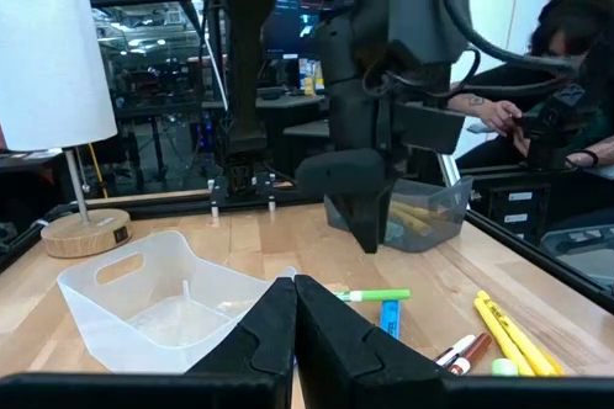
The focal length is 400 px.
If the robot picked up the green marker @ column 371, row 295, would it need to carry it left or right to reach the yellow marker @ column 508, row 346?
Answer: right
Picture the gripper moving 100 mm forward the way it points: would its fingertips end up past the yellow marker @ column 508, row 346? (Y/N)
Answer: N
